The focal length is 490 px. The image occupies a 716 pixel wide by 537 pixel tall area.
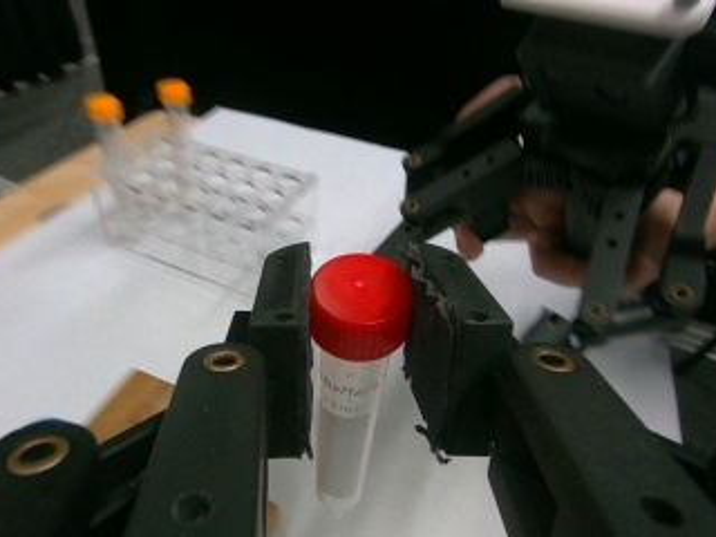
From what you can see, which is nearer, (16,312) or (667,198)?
(667,198)

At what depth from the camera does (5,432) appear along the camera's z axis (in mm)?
257

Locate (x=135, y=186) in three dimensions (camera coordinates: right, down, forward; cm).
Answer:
(-16.2, -5.9, 33.9)

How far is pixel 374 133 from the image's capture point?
3.234ft

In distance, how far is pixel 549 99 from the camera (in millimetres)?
186

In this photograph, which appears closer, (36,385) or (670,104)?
(670,104)

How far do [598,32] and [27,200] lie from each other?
1.654 ft

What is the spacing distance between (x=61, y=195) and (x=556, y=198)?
0.467m

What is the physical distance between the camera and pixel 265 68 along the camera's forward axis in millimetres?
1088

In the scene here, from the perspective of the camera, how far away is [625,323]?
0.507 ft

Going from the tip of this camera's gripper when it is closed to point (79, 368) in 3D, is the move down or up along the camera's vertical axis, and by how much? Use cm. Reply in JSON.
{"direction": "down", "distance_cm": 5.6}

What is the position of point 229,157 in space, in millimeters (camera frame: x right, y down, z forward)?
(-102, -88, 376)

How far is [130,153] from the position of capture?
0.352 metres

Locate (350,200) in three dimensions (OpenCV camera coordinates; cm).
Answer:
(-0.9, -6.6, 47.2)

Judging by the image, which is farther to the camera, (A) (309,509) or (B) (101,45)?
(B) (101,45)

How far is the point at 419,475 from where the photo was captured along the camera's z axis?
0.883 feet

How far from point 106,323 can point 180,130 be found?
0.503 ft

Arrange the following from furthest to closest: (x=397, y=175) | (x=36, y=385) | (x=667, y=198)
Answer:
1. (x=397, y=175)
2. (x=36, y=385)
3. (x=667, y=198)

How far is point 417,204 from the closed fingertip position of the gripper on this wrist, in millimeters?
88

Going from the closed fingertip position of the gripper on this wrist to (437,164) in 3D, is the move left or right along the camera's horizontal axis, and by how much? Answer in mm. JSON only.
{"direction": "right", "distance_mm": 33}

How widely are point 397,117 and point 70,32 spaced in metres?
2.051

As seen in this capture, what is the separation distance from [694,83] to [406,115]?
0.796 m

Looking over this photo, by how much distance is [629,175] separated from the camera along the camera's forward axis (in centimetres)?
17.0

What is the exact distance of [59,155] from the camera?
1.675m

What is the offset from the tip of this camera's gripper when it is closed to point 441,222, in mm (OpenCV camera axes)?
(33, -26, 81)

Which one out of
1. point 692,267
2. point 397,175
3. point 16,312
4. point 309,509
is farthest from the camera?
point 397,175

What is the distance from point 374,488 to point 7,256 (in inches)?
13.11
